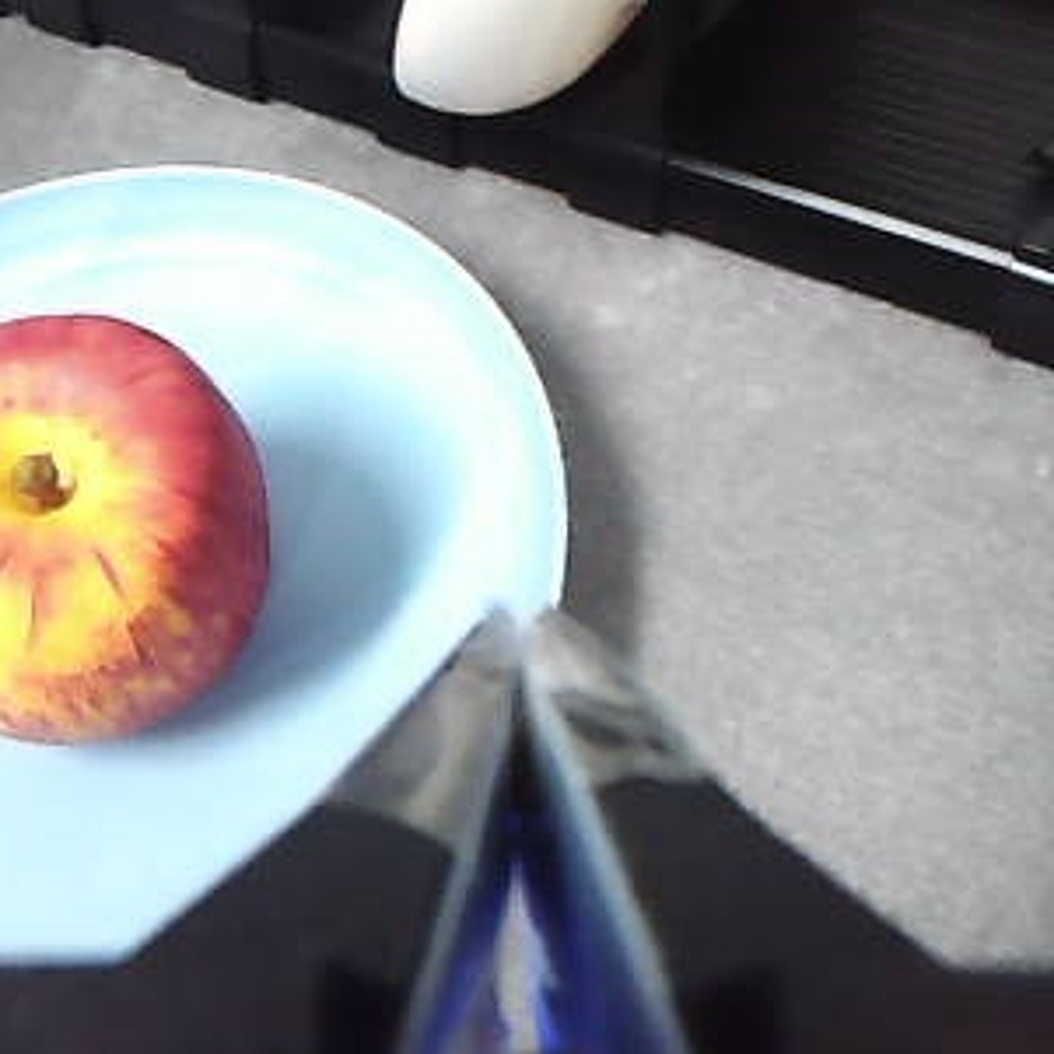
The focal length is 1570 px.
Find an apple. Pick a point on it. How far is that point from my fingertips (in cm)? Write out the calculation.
Where the fingertips would meet: pixel (520, 656), depth ≈ 13.4 cm
Apple: pixel (61, 498), depth ≈ 26.0 cm
Forward = object depth − fingertip depth = 26.0 − 13.4 = 12.6 cm
Right of the fingertips ≈ -7.6 cm
Down from the fingertips ≈ -0.2 cm
Distance = √(forward² + right² + down²) = √(12.6² + (-7.6)² + (-0.2)²) = 14.7 cm
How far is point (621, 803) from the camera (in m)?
0.097
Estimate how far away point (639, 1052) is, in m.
0.082
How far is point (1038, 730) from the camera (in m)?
0.277
